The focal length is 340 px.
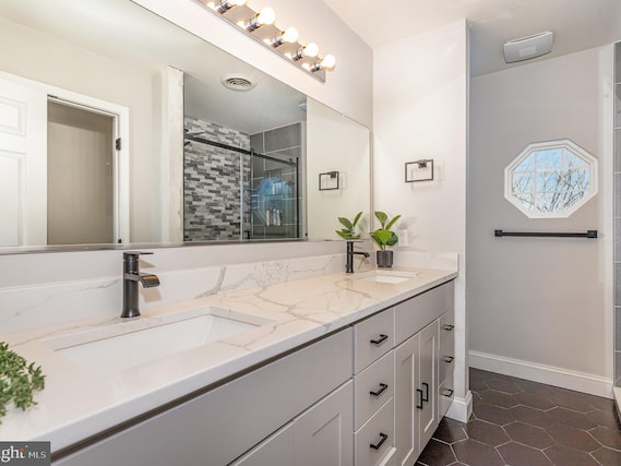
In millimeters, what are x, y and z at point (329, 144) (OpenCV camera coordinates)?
(112, -519, 2021)

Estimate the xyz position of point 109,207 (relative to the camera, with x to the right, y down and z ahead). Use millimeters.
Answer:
(-598, -75, 1056)

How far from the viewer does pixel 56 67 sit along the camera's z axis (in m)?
0.96

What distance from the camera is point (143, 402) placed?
1.70ft

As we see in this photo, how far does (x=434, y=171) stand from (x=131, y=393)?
6.65 ft

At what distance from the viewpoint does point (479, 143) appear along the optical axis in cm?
274

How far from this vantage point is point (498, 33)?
2.15 metres

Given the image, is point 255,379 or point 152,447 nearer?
point 152,447

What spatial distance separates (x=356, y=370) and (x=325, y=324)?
254mm

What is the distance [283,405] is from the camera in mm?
770

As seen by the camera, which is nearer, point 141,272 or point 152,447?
point 152,447

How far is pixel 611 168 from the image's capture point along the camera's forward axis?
2.24 m

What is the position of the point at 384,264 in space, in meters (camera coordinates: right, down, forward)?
(0.48, 0.20, 2.21)

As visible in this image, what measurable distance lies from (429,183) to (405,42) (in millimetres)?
969

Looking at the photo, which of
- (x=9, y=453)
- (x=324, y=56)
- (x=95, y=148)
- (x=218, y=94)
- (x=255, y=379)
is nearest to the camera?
(x=9, y=453)

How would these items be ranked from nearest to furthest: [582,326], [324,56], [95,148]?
[95,148]
[324,56]
[582,326]

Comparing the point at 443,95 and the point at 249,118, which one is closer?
the point at 249,118

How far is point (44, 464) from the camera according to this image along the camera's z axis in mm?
430

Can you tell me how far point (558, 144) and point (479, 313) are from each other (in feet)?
4.59

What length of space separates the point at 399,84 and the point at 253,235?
1530 millimetres

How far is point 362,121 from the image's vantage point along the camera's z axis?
231 centimetres

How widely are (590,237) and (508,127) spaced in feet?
3.26

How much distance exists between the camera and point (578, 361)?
2347 millimetres
